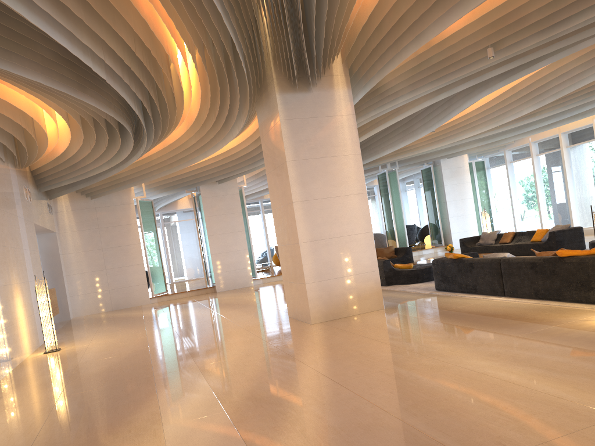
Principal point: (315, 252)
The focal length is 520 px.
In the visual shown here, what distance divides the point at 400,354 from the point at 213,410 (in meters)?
1.96

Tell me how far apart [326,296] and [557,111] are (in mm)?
9087

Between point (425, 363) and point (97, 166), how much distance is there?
9.68m

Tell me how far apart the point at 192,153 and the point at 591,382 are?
1036 cm

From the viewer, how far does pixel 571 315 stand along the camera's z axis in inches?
228

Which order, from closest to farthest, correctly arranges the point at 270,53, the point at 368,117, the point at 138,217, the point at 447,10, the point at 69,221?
the point at 447,10, the point at 270,53, the point at 368,117, the point at 69,221, the point at 138,217

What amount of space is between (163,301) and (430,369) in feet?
43.8

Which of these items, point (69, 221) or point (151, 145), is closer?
point (151, 145)

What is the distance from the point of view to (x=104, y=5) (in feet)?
16.9

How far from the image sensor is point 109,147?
35.1ft

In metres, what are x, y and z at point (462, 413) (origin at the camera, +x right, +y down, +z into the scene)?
(0.98, 1.07, 3.43)

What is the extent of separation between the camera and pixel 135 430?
4.13 m

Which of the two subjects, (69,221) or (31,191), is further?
(69,221)

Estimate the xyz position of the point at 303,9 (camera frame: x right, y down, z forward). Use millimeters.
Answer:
(-189, -3728, 7896)

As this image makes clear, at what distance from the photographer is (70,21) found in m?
4.90

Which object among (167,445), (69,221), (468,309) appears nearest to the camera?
(167,445)

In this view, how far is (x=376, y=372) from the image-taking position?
185 inches

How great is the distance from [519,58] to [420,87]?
5.37 ft

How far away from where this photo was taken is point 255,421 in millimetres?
3893

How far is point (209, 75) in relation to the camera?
939 cm

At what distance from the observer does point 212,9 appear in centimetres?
523

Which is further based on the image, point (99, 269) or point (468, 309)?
point (99, 269)

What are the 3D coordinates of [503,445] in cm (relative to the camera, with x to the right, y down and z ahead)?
(105, 107, 287)
